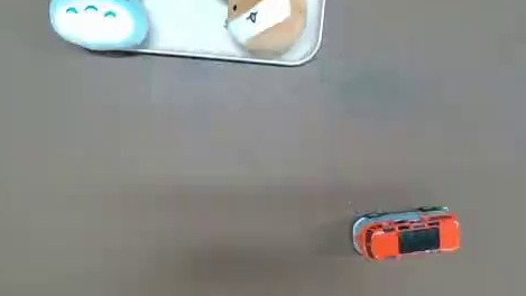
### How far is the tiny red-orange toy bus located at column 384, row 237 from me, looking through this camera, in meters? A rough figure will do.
roughly 0.52m

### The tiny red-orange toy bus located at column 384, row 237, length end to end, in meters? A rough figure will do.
roughly 0.13m

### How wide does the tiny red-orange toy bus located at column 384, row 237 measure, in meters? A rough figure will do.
roughly 0.06m

